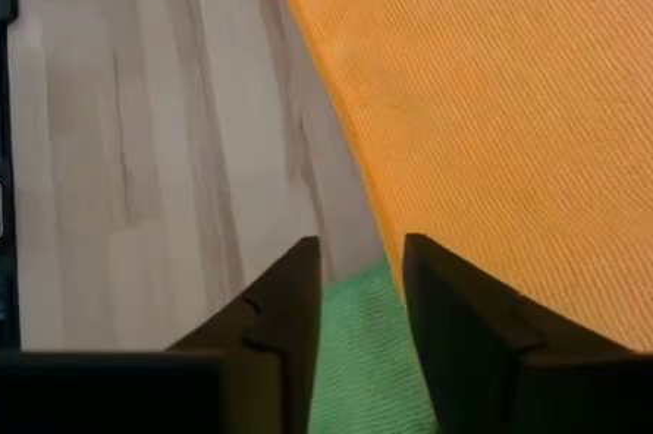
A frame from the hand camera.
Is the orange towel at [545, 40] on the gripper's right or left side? Right
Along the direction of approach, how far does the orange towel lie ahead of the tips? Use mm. Roughly 80 mm
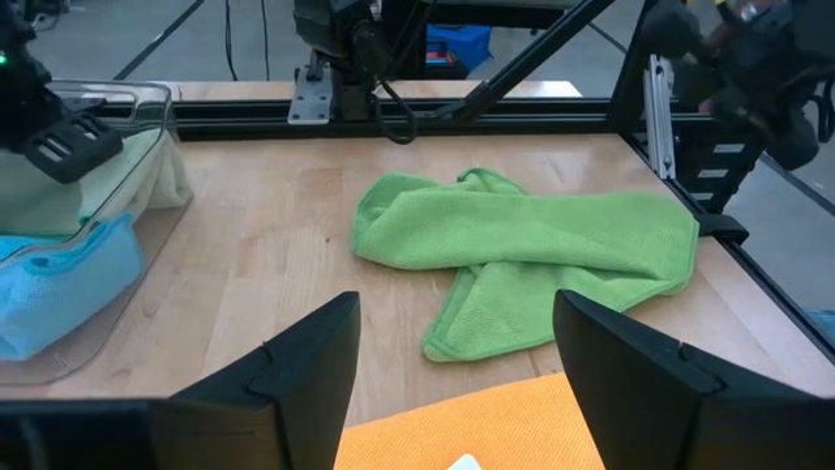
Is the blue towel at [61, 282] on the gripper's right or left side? Left
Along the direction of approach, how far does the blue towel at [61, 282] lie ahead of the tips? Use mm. Roughly 163 mm
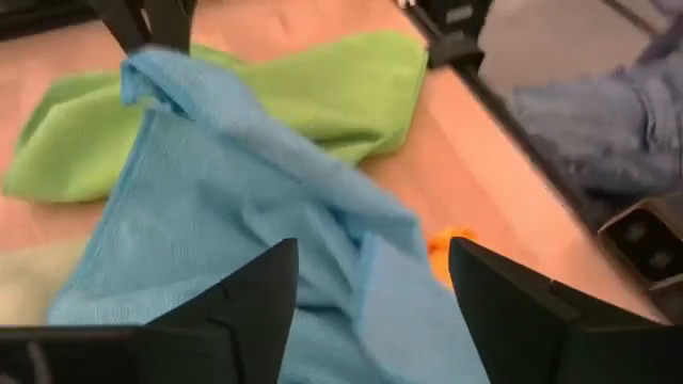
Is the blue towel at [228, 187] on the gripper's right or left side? Left
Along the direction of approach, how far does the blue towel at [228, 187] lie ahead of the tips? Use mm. Roughly 101 mm
